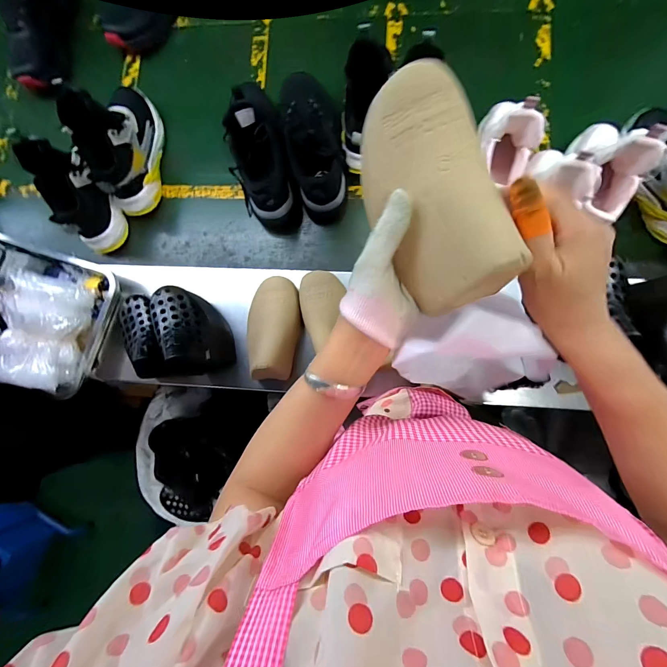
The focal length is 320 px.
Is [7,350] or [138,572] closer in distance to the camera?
[138,572]

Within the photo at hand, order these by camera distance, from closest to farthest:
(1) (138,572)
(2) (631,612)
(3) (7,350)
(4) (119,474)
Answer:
(2) (631,612), (1) (138,572), (3) (7,350), (4) (119,474)

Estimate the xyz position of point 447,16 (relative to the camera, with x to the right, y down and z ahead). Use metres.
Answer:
(0.244, -0.680, 0.684)

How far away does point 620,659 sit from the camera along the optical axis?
0.127 meters

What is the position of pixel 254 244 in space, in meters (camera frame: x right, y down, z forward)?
(-0.163, -0.184, 0.660)

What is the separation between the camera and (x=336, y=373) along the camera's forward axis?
0.945ft

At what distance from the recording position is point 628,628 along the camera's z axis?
13.1cm

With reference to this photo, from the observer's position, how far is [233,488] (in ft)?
0.997

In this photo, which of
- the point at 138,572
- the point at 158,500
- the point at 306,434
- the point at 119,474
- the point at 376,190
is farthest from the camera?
the point at 119,474

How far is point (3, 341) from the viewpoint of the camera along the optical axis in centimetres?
55.2

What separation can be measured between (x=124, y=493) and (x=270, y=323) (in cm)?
142.9

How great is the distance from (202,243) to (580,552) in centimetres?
71.2

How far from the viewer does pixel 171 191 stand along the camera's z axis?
68.8 cm

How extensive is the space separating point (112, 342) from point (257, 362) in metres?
0.375

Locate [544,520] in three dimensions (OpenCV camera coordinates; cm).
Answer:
(11.6, 10.2, 17.5)

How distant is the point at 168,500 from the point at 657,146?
118.9cm

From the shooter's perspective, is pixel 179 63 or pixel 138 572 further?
pixel 179 63

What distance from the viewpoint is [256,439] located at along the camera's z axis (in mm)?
316

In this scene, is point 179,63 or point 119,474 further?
point 119,474

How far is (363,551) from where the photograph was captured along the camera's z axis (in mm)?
160

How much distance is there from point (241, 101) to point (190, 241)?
281mm

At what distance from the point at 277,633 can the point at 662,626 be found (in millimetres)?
160

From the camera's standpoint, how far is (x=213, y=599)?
16.5cm
